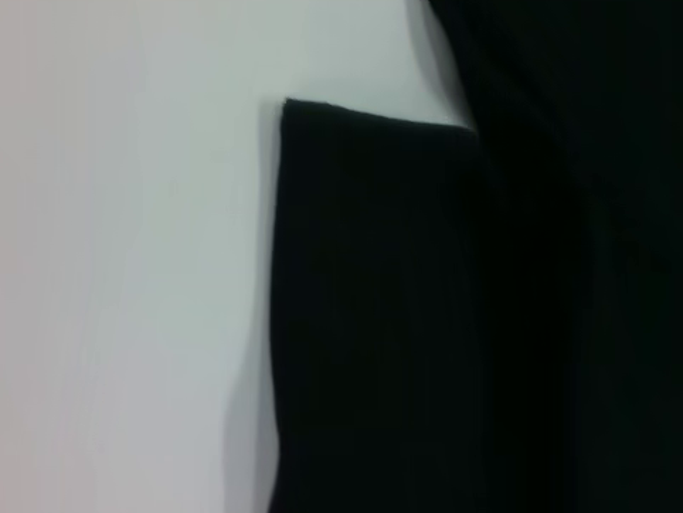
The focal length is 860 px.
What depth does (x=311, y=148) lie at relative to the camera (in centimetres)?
24.9

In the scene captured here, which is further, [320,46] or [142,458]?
[320,46]

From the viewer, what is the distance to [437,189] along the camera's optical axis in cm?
26.1

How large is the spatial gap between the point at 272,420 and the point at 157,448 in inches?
1.17

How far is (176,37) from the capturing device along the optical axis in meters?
0.246

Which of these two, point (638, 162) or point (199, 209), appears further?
point (638, 162)

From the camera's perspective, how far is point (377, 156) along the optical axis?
0.257m

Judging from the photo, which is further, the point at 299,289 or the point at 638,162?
the point at 638,162

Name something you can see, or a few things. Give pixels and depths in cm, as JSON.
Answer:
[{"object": "white table", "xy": [55, 267], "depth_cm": 20.4}, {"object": "black shirt", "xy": [380, 352], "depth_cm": 23.2}]

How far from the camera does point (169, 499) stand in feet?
0.637

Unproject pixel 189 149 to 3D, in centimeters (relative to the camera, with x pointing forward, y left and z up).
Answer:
(23.3, 4.1, 2.9)

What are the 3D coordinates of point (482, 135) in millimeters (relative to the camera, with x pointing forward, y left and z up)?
(281, -45, 39)

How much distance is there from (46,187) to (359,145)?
3.60 inches

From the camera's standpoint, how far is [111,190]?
8.59 inches

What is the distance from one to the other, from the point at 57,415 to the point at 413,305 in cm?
10.0

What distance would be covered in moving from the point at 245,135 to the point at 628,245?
0.129 m

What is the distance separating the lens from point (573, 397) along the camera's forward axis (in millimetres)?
238

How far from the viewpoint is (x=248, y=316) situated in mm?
221
